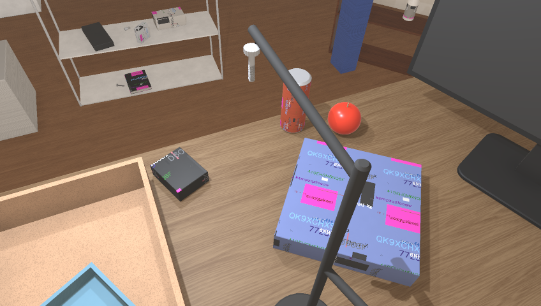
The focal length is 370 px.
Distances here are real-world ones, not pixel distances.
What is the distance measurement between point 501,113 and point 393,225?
0.31 metres

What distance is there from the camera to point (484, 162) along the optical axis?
0.74 m

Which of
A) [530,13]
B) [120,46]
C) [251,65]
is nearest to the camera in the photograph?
[251,65]

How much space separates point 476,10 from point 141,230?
675 mm

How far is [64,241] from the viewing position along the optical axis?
59.7 centimetres

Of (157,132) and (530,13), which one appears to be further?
(157,132)

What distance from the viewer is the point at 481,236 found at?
636mm

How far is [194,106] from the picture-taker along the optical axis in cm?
207.1

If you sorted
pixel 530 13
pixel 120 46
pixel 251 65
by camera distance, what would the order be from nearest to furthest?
pixel 251 65 < pixel 530 13 < pixel 120 46

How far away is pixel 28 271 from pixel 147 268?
0.18 meters

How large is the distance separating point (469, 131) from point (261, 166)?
1.541 feet

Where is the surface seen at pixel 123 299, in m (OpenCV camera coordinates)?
(-0.206, 0.205, 0.513)

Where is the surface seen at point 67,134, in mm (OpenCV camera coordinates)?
(-1048, -97, 1894)

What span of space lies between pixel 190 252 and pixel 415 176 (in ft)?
1.36

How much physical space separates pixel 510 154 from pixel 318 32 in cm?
207.0

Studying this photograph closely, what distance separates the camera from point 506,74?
24.97 inches

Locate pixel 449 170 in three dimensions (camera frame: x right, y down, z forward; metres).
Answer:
(0.357, 0.035, 0.731)

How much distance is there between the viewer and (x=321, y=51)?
247.1cm

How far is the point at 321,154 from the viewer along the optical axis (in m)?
0.69

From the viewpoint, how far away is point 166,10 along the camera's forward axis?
202.6cm

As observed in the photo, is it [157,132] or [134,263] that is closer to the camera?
[134,263]

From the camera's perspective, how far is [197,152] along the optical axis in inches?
29.02
